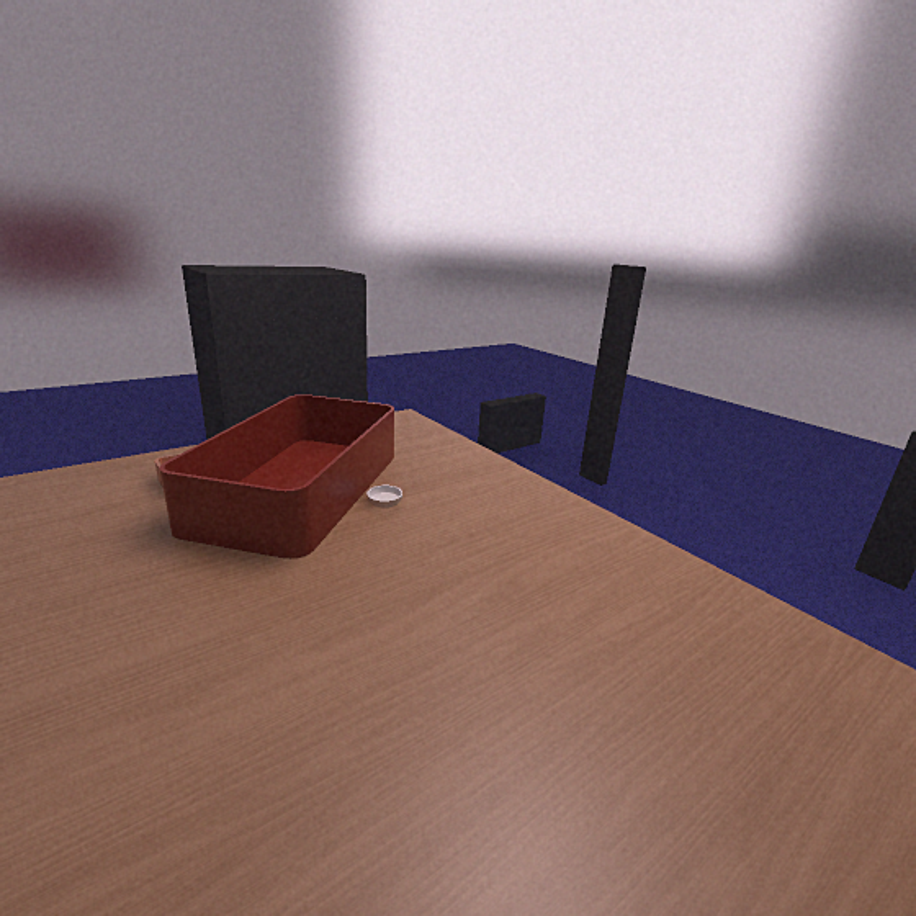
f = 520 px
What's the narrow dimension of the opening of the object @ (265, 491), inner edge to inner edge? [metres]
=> roughly 0.186 metres
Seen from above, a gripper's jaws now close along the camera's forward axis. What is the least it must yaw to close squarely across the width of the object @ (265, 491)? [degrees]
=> roughly 78°
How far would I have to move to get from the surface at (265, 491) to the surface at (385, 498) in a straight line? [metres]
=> roughly 0.216 metres
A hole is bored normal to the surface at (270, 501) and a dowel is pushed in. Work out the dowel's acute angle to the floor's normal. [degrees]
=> roughly 90°
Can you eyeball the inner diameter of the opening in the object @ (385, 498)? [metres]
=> roughly 0.048 metres
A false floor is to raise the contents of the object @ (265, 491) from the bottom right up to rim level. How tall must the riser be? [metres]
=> roughly 0.087 metres
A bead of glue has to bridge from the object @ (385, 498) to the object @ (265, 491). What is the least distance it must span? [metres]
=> roughly 0.013 metres
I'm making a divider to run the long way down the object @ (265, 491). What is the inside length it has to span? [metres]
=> roughly 0.346 metres
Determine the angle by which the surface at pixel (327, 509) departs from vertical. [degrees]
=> roughly 0°
